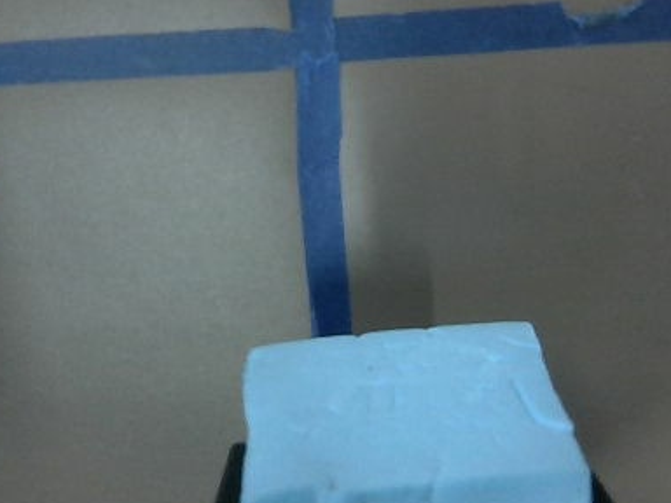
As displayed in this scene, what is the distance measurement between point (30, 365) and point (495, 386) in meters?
0.126

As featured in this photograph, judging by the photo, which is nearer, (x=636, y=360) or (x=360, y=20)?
(x=360, y=20)

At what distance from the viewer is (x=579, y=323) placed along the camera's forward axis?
0.643 ft

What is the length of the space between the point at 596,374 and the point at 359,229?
6.8 cm

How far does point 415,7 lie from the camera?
174 millimetres

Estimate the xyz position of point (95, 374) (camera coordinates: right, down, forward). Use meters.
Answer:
(-0.063, 0.032, 0.216)

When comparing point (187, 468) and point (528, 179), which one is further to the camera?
point (187, 468)

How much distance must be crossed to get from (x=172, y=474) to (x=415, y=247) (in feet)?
0.304

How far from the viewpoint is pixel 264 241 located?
0.647 ft

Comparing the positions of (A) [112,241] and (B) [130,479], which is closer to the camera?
(A) [112,241]

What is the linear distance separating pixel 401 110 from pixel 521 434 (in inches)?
3.02

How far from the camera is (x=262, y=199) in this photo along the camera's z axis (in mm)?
193

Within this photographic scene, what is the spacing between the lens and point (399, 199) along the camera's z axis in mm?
190

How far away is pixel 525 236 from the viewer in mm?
190

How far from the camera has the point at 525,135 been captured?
18.1 cm

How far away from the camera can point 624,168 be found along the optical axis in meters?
0.181

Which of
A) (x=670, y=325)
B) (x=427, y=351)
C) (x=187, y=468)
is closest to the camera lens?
(x=427, y=351)

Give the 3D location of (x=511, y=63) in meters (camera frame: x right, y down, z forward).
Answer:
(0.039, -0.041, 0.176)

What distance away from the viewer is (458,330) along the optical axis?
17.7 centimetres

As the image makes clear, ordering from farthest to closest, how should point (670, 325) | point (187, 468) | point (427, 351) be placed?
point (187, 468) > point (670, 325) > point (427, 351)

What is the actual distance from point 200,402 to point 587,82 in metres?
0.125

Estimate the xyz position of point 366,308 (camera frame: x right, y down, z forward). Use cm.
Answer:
(0.8, 1.4, 20.0)

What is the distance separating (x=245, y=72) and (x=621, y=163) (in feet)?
0.286
